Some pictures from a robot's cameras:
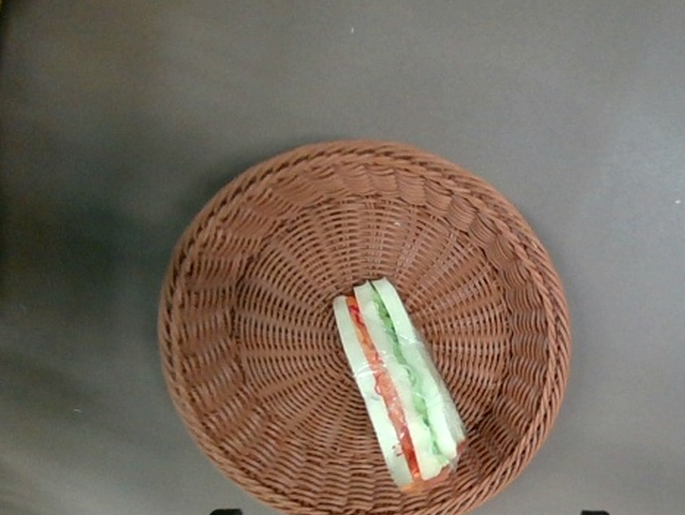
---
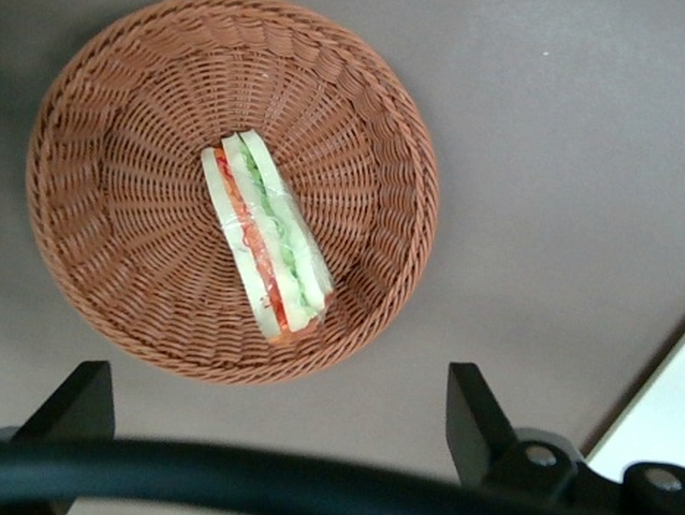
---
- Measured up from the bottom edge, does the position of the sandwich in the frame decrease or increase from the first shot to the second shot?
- increase
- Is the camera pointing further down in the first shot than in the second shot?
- no
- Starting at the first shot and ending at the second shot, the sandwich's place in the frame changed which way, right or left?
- left
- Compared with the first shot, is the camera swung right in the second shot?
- yes
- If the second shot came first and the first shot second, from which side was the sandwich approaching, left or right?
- left
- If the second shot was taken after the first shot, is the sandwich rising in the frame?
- yes
